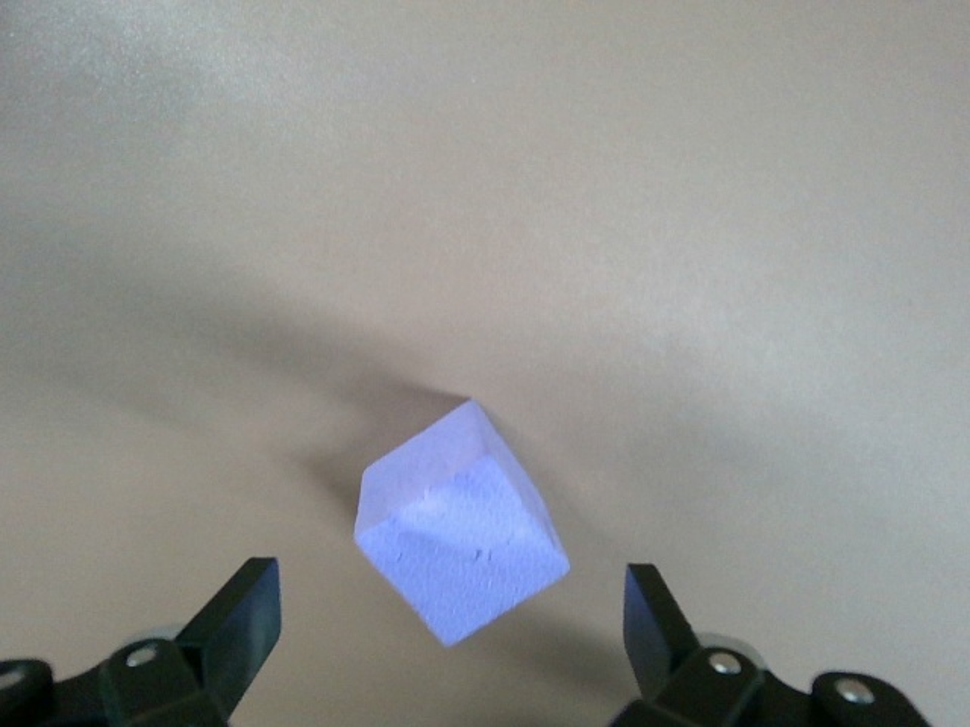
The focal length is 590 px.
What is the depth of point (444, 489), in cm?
20.2
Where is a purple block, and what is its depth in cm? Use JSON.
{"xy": [456, 529], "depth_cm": 20.7}
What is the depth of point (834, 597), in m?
0.316
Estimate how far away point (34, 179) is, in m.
0.217
